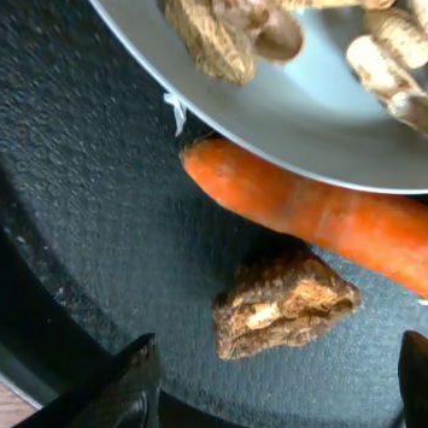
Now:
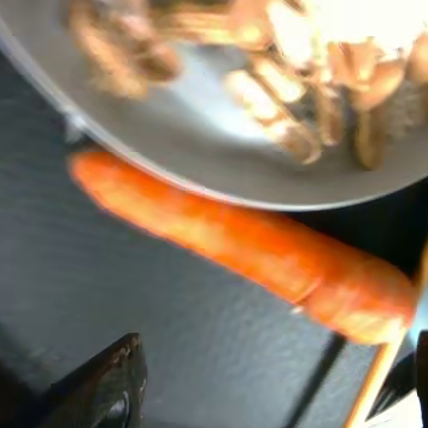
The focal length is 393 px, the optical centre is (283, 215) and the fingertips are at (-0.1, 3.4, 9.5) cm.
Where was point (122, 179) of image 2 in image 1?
[239, 174]
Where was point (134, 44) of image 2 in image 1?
[244, 17]
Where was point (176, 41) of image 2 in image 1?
[291, 8]
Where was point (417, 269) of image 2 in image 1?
out of view
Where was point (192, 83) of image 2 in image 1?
[307, 59]
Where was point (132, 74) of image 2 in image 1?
[237, 54]
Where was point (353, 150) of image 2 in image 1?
out of view
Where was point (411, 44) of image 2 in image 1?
out of view
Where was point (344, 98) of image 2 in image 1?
out of view
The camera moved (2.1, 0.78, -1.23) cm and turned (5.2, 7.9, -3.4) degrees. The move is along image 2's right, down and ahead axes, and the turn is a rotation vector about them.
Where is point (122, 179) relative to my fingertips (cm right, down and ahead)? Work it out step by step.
Match in image 1: (239, 174)
Lens distortion: small
Corrected for the turn = (239, 174) rotated by (-5.2, -7.9, 3.4) degrees = (185, 205)
Parallax in x = 185 - 122 = 63 px
Pixels from centre = 185 - 283 = -98 px
Depth = (focal length * move right - pixels from centre * move ahead) / parallax = (393 * 2.1 - (-98) * (-1.23)) / 63 = (825.3 - 120.54) / 63 = 704.76 / 63 = 11.2 cm
Right of the camera = (x - centre x) * depth / focal length = (122 - 283) * 11.2 / 393 = -4.6 cm
Down from the camera = (y - centre y) * depth / focal length = (179 - 215) * 11.2 / 393 = -1.0 cm
From the fingertips = (right, down, depth) - fingertips = (-4.6, -1.0, 11.2) - (-0.1, 3.4, 9.5) = (-4.5, -4.4, 1.7) cm
Between the fingers? no
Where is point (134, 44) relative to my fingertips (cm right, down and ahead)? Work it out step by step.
Match in image 1: (244, 17)
Lens distortion: small
Corrected for the turn = (244, 17) rotated by (-5.2, -7.9, 3.4) degrees = (202, 53)
Parallax in x = 202 - 134 = 68 px
Pixels from centre = 202 - 283 = -81 px
Depth = (focal length * move right - pixels from centre * move ahead) / parallax = (393 * 2.1 - (-81) * (-1.23)) / 68 = (825.3 - 99.63) / 68 = 725.67 / 68 = 10.7 cm
Right of the camera = (x - centre x) * depth / focal length = (134 - 283) * 10.7 / 393 = -4.1 cm
Down from the camera = (y - centre y) * depth / focal length = (44 - 215) * 10.7 / 393 = -4.7 cm
From the fingertips = (right, down, depth) - fingertips = (-4.1, -4.7, 10.7) - (-0.1, 3.4, 9.5) = (-4.0, -8.1, 1.2) cm
Between the fingers? no
